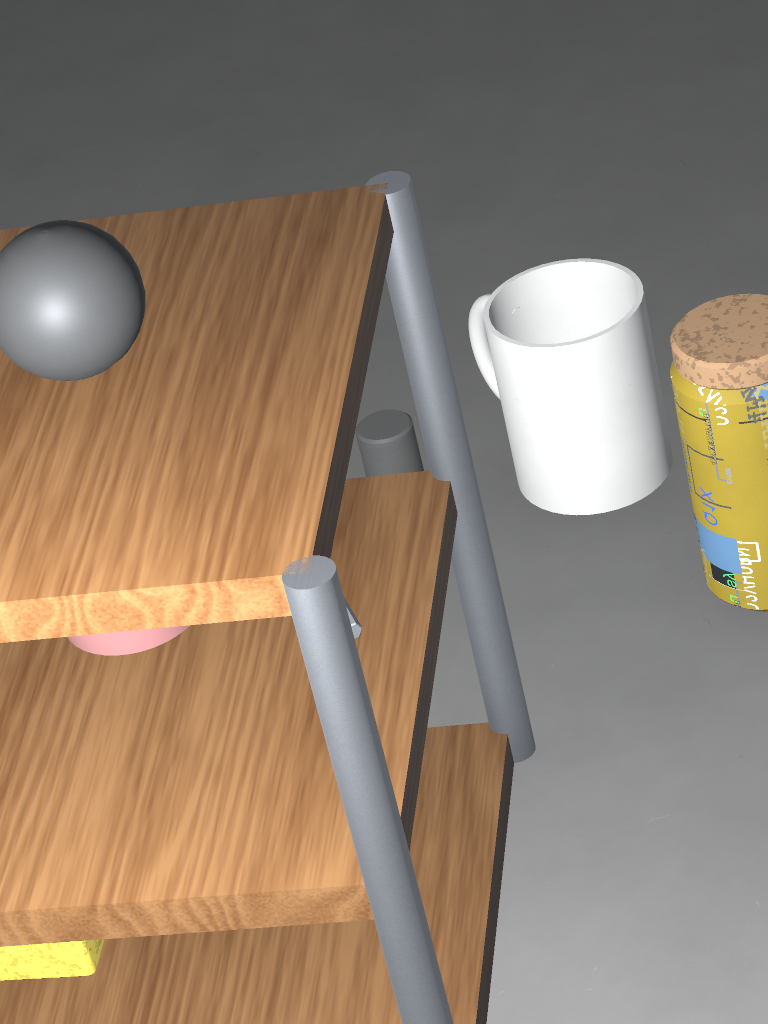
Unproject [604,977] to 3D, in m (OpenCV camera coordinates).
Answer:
(0.094, 0.198, 1.305)

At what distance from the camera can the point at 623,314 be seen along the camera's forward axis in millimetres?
1586

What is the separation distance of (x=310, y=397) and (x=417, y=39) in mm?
954

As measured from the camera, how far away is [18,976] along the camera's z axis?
4.416 ft

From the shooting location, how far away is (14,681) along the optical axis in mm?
1282

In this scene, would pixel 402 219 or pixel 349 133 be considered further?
pixel 349 133

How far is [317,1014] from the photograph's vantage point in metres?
1.296

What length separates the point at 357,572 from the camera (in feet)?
4.255

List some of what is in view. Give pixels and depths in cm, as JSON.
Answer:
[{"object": "cylinder", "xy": [388, 443], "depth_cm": 159.3}]

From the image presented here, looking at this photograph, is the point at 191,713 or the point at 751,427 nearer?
the point at 191,713

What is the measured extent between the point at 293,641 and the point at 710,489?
0.887 ft

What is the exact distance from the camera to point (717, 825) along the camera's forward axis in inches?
53.88

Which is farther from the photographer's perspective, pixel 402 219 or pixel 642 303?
pixel 642 303

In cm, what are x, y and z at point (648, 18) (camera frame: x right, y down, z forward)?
(17.3, -32.3, 201.4)

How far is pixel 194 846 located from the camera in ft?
3.850

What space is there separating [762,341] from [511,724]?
21.0cm

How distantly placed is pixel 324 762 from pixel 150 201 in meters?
0.812

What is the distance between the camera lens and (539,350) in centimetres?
152.4
